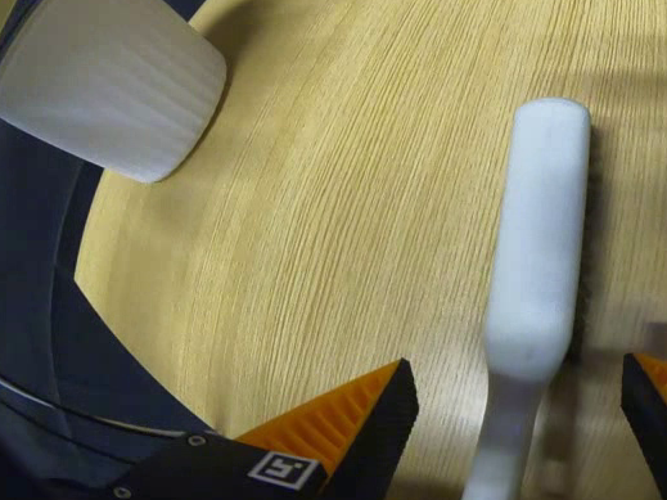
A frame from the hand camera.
Camera-wise, pixel <600, 104> or the white small broom at <532, 257>, which is closer? The white small broom at <532, 257>
i need the depth for pixel <605, 261> ~6.1 in
What distance is pixel <400, 147> from the camera at? ~9.4 in
Let me know the depth of pixel <348, 98>. ~10.9 in
From this vantage point, how far off is pixel <422, 25>? ~10.1 in
At what distance from the camera does pixel <532, 152> appear? ~5.7 in
